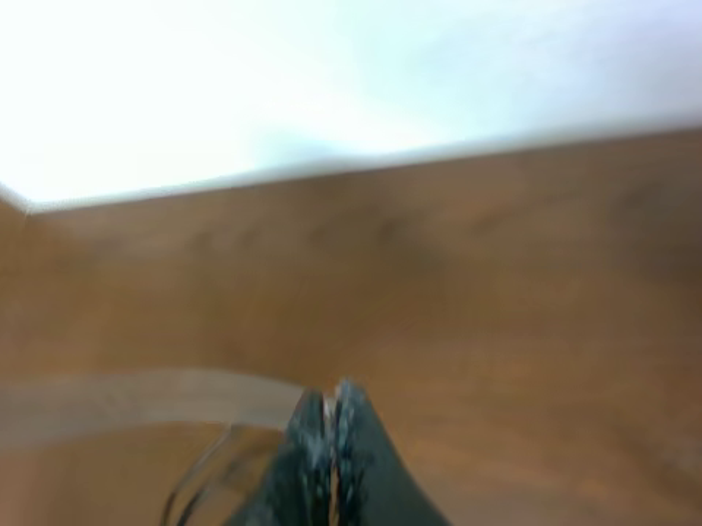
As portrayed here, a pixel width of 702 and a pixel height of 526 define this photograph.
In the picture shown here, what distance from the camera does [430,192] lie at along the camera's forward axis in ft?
1.823

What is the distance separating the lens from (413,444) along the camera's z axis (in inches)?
17.06

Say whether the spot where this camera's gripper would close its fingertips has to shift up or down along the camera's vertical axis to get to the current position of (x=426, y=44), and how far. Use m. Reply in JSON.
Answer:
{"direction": "up", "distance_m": 0.238}

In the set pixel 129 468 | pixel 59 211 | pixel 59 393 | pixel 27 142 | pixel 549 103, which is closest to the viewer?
pixel 549 103

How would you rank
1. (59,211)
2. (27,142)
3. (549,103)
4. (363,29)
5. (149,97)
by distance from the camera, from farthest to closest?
(59,211) > (27,142) > (149,97) > (549,103) > (363,29)

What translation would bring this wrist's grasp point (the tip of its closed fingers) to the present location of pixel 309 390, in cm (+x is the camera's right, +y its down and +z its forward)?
(-3.8, 10.0, 40.3)

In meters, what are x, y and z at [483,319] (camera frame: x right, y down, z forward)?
(0.125, 0.054, 0.462)

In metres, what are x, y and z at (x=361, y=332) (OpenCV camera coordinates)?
(0.011, 0.074, 0.506)

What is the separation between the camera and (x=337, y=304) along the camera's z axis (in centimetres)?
53.5

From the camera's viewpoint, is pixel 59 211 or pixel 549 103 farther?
pixel 59 211

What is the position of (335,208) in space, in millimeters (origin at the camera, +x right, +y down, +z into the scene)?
(-20, -69, 602)

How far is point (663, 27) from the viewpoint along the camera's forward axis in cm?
39.6

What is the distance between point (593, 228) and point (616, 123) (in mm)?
118

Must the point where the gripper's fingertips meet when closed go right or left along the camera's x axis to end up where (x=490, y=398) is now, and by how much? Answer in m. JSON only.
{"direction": "right", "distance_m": 0.129}

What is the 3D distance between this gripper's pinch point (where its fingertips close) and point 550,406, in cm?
36.5

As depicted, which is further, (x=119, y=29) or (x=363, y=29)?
(x=119, y=29)

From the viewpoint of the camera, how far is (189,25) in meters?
0.470

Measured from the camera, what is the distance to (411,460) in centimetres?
42.7

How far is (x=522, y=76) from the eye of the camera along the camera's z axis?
46.0 centimetres

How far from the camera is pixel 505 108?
49.7 cm

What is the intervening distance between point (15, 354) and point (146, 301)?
0.280 metres

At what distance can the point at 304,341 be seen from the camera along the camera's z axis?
0.529 meters

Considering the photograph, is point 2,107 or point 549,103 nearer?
point 549,103

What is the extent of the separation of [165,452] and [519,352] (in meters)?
0.401

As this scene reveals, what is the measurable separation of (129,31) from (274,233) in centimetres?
28.3

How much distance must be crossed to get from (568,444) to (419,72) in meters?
0.362

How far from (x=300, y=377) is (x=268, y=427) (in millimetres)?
61
